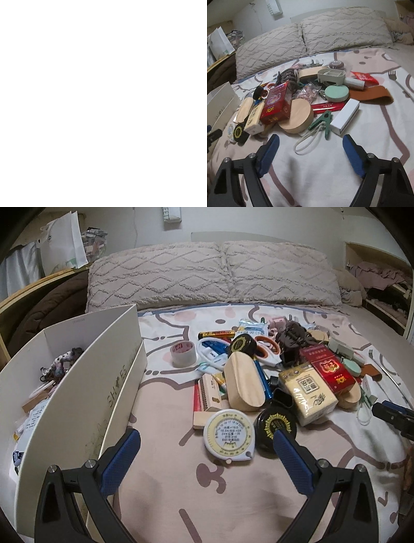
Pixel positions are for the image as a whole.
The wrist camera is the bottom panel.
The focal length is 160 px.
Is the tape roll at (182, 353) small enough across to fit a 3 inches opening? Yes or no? Yes
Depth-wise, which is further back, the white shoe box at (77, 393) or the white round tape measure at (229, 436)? The white round tape measure
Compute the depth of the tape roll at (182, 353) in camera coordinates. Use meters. Approx. 0.258 meters
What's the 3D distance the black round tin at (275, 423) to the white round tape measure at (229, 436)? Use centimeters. Approx. 5.1 centimeters
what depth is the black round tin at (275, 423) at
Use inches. Approx. 5.9 inches
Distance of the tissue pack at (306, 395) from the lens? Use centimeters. Approx. 15.6 centimeters
